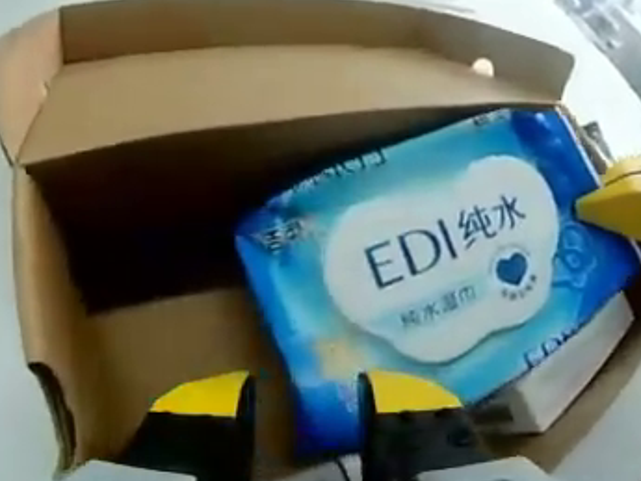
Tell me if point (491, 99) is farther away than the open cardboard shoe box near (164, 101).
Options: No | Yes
Yes
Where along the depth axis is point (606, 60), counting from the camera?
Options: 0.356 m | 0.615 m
0.615 m
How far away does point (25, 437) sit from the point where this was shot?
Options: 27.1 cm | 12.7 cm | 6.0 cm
12.7 cm
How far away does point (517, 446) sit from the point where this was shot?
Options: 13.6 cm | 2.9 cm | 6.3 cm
13.6 cm
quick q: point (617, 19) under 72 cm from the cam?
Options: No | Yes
No
